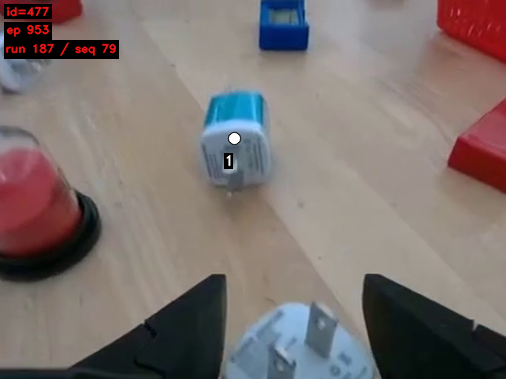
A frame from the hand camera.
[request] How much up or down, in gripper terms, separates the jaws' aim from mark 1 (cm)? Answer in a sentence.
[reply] In the wrist view, the vertical jog that puts the tool tip in line with mark 1 is 3 cm up.
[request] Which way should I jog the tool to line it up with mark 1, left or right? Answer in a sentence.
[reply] Measured against the claw, mark 1 lies left.
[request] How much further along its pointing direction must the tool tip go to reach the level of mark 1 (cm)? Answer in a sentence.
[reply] Measured along the approach axis, the fingertips are short of mark 1 by 7 cm.
